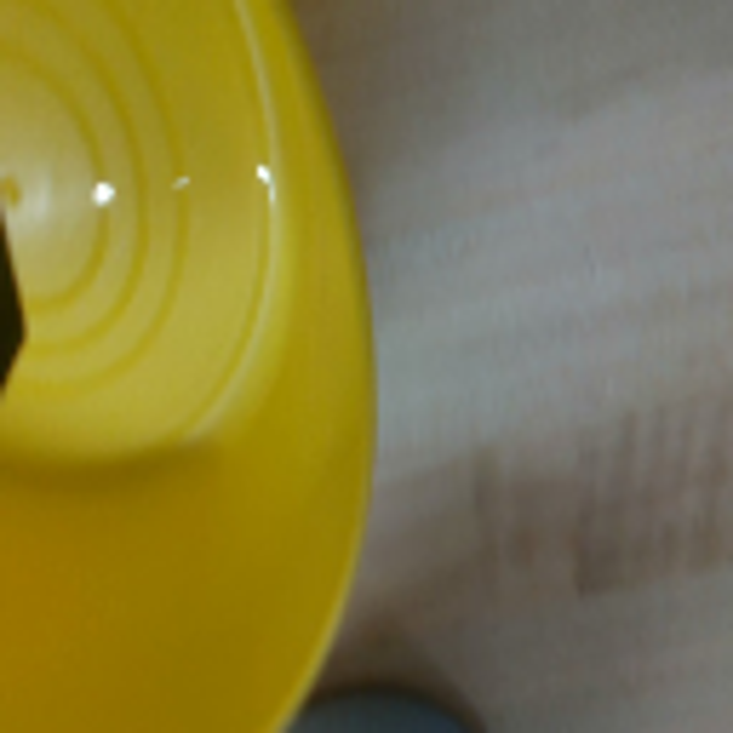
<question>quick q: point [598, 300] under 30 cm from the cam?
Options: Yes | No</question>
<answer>Yes</answer>
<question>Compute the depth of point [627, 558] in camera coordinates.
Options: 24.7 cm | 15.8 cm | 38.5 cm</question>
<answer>15.8 cm</answer>
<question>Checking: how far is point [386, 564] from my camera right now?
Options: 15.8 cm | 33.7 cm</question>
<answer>15.8 cm</answer>
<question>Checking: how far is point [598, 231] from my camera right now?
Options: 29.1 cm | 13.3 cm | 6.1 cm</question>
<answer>13.3 cm</answer>
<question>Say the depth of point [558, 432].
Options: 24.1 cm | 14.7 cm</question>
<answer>14.7 cm</answer>
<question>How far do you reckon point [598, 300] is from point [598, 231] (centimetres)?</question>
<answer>1.0 cm</answer>
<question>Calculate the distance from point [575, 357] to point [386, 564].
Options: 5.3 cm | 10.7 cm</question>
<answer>5.3 cm</answer>
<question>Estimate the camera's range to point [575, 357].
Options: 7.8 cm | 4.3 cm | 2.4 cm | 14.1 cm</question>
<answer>14.1 cm</answer>
